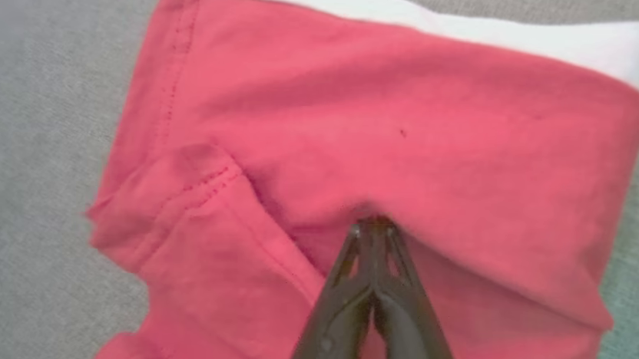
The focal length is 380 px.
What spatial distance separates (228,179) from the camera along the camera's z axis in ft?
0.36

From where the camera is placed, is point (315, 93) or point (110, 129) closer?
point (315, 93)

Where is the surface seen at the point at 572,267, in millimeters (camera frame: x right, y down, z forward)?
(61, 21, 83)

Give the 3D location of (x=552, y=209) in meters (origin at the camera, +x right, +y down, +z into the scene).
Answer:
(0.057, 0.007, 0.085)

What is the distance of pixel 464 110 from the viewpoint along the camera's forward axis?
4.07 inches

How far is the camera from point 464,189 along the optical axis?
9.4 cm

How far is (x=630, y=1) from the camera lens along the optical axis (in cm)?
15.2

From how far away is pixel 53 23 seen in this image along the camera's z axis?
26.1 cm

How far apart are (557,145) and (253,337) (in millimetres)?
95

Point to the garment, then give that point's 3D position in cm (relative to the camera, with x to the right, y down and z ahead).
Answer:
[414,107], at (2.7, -2.0, 10.6)

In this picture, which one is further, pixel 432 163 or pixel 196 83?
pixel 196 83

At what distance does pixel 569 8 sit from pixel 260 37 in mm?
137

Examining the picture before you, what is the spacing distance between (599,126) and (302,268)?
3.33 inches

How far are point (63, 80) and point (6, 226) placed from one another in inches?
3.34

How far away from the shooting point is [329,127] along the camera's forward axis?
0.11 metres

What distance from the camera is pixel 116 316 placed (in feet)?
0.52

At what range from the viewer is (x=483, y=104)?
0.10m

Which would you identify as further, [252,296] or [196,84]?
[196,84]
